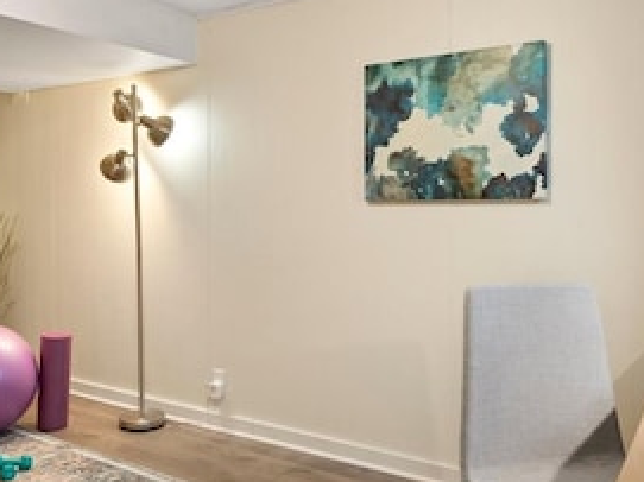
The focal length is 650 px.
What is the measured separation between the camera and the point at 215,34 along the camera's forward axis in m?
3.51

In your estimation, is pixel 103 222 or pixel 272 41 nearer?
pixel 272 41

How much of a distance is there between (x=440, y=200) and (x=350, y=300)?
2.18 ft

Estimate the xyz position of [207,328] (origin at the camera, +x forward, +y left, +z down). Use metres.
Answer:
(3.65, 0.66, 0.49)

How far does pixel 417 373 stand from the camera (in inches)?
119

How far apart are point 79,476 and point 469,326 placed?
1973 millimetres

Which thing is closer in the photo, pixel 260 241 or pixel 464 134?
pixel 464 134

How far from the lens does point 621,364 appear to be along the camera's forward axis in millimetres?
2619

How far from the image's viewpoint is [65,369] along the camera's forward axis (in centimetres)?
353

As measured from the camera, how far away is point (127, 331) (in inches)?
157

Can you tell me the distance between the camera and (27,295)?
4.54 meters

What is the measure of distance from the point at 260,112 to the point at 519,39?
4.37 ft

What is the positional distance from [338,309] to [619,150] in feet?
4.67

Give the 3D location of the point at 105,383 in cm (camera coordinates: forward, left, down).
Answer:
(411, 140, 91)

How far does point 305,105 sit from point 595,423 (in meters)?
1.95

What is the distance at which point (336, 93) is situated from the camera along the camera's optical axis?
3145mm

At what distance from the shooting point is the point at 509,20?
273 centimetres

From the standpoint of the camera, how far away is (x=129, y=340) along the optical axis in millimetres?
3986

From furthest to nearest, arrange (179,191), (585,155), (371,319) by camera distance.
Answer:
(179,191) → (371,319) → (585,155)

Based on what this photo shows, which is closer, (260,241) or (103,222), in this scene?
(260,241)

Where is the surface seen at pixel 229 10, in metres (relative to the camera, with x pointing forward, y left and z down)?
(3.44, 0.52, -1.27)

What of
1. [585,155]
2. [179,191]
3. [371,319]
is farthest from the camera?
[179,191]

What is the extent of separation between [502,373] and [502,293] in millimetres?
237
